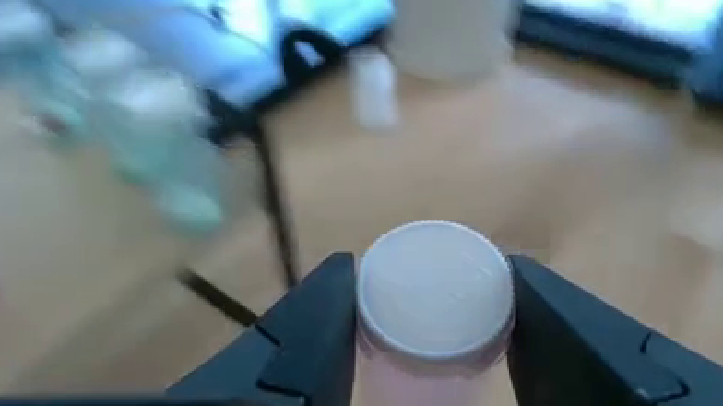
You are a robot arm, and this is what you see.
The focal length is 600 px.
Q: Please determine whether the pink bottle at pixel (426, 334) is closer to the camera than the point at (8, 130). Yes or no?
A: yes
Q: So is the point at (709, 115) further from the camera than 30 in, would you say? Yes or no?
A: no
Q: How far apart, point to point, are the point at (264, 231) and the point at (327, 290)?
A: 37 cm
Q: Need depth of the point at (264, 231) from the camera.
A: 46 cm
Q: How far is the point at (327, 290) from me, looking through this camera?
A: 9 cm
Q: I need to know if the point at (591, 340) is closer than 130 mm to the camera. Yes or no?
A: yes
